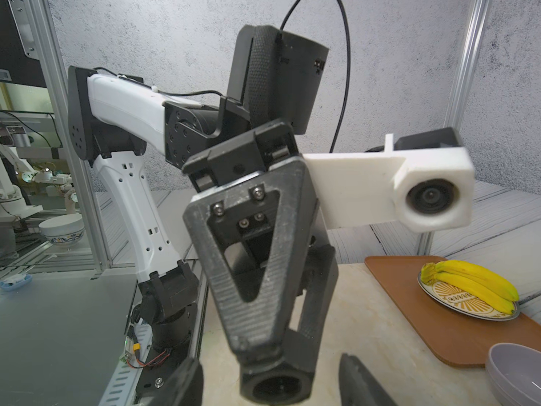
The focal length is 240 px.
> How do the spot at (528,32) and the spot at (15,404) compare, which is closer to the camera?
the spot at (15,404)
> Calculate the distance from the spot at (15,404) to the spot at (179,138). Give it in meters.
0.431 metres
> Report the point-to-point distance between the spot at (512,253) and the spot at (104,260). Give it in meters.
1.007 metres
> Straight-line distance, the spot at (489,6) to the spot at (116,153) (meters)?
0.856 metres
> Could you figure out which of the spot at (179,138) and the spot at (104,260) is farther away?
the spot at (104,260)
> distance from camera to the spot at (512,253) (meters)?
0.554 metres
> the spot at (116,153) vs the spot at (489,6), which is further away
the spot at (489,6)
